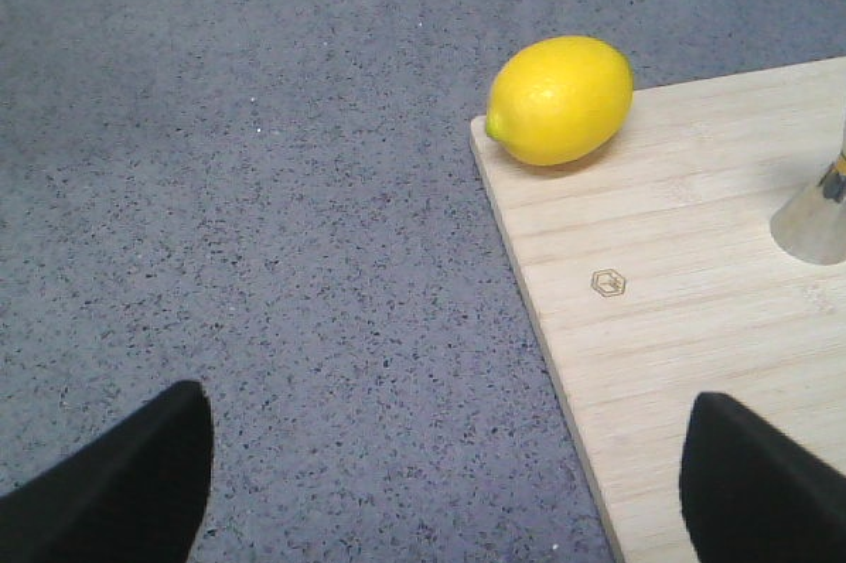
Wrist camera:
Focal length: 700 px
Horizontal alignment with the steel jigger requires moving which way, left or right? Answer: right
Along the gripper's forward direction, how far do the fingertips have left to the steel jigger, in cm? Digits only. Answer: 22.5
